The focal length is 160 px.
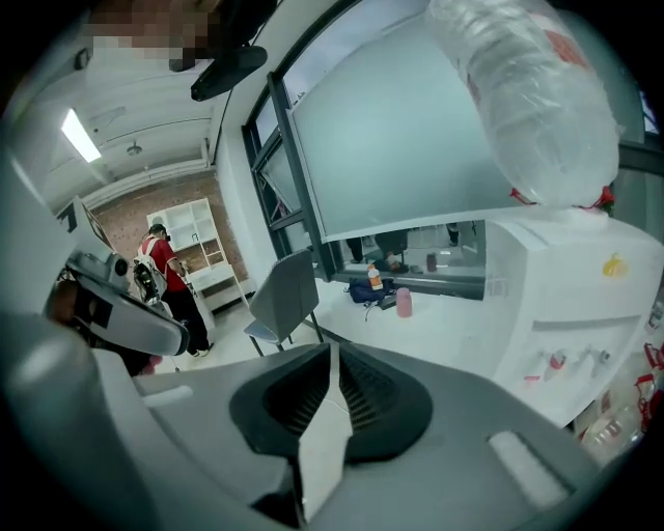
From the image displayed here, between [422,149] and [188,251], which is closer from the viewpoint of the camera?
[422,149]

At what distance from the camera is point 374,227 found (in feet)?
3.252

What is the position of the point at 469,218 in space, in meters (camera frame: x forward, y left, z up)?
(0.580, -0.652, 0.222)

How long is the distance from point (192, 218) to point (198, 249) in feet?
1.738

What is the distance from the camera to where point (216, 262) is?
238.2 cm

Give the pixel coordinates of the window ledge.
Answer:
[437, 285]

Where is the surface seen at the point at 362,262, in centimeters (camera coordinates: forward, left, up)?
(130.1, -26.6, 2.0)

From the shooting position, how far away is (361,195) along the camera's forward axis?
96.0 cm

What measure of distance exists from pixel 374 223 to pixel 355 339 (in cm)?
79.3

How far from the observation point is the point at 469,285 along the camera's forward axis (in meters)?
0.672

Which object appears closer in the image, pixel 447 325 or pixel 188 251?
pixel 447 325

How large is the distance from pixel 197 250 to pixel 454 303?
3.283 meters

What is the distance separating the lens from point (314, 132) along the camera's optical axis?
97.8 cm

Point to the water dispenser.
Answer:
(560, 302)

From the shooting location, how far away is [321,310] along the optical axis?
1.213 m

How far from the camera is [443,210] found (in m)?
0.658

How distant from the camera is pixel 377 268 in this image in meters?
1.220

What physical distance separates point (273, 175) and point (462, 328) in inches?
85.03

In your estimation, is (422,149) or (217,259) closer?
(422,149)
